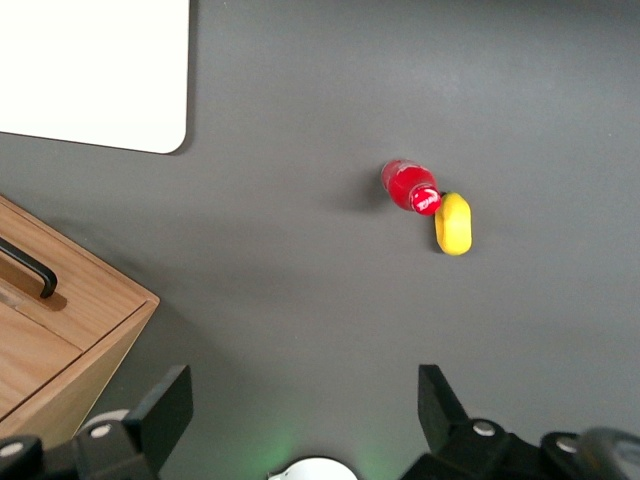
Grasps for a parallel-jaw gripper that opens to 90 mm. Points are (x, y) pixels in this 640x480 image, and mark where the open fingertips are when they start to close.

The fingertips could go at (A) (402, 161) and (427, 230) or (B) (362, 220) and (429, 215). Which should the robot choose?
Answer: A

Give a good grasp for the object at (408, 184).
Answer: [[396, 212], [434, 172]]

